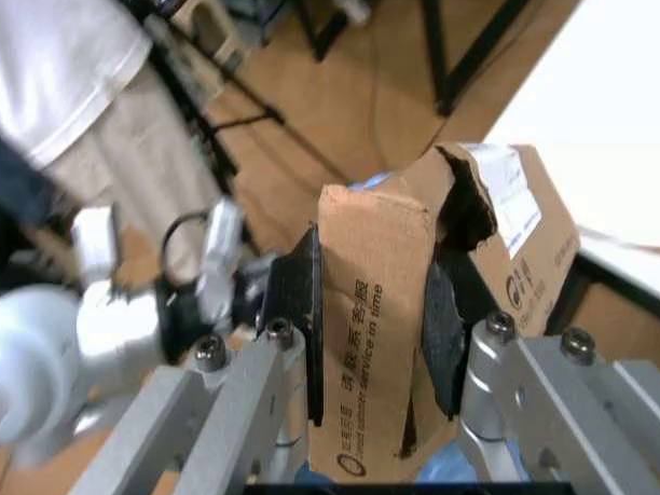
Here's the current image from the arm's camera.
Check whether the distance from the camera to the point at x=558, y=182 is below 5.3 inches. No.
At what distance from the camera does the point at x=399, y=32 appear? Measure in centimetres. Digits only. 185.7
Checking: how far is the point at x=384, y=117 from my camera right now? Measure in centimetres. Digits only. 163.0
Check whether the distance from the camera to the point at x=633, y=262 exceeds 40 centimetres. No.
